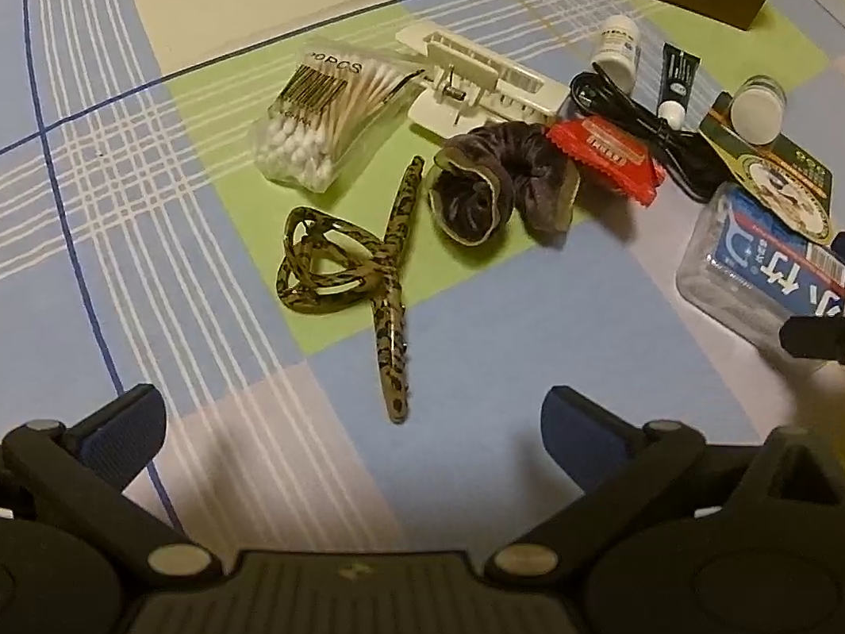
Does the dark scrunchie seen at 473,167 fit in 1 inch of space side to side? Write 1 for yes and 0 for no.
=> 0
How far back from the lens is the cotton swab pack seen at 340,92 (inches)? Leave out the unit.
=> 9.9
